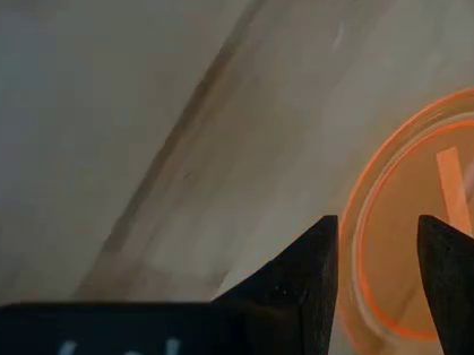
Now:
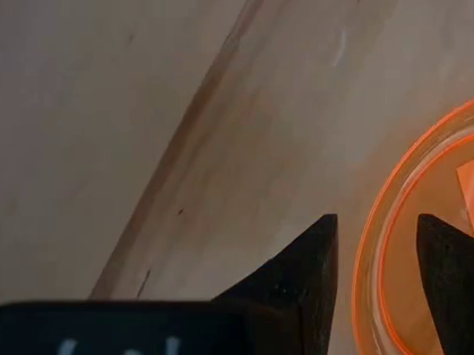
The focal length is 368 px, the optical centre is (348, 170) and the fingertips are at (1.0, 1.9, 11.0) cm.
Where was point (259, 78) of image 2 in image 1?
[264, 61]
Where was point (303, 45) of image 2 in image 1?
[305, 33]
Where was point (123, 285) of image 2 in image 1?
[131, 241]
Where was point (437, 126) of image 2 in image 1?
[420, 114]
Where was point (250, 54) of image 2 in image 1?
[256, 39]
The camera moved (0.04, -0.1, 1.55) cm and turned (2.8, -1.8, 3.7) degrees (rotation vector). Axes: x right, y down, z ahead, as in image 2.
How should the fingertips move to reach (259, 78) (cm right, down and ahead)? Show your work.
Match in image 1: (264, 61)
Lens distortion: small
Corrected for the turn = (264, 61) rotated by (-2.8, 1.8, -3.7) degrees = (271, 86)
Disparity in x = 271 − 259 = 12 px
Pixels from centre = 271 − 348 = -77 px
Depth = (focal length × move right − pixels from centre × move ahead) / disparity = (368 × 0.04 − (-77) × 1.55) / 12 = (14.72 − (-119.35)) / 12 = 134.07 / 12 = 11.2 cm
Right of the camera = (x − centre x) × depth / focal length = (259 − 348) × 11.2 / 368 = -2.7 cm
Down from the camera = (y − centre y) × depth / focal length = (78 − 170) × 11.2 / 368 = -2.8 cm
Offset = (right, down, depth) − fingertips = (-2.7, -2.8, 11.2) − (1.0, 1.9, 11.0) = (-3.7, -4.7, 0.2) cm
Would closing now pinch that exact spot? no
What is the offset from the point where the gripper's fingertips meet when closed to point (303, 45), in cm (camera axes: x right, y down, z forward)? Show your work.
Match in image 1: (305, 33)
Lens distortion: small, but the shift is too small to rely on once the turn is undone
Estimated depth ≈ 12.5 cm
Right of the camera = (x − centre x) × depth / focal length = (303 − 348) × 12.5 / 368 = -1.5 cm
Down from the camera = (y − centre y) × depth / focal length = (45 − 170) × 12.5 / 368 = -4.2 cm
Offset = (right, down, depth) − fingertips = (-1.5, -4.2, 12.5) − (1.0, 1.9, 11.0) = (-2.5, -6.1, 1.5) cm
Would closing now pinch that exact spot? no
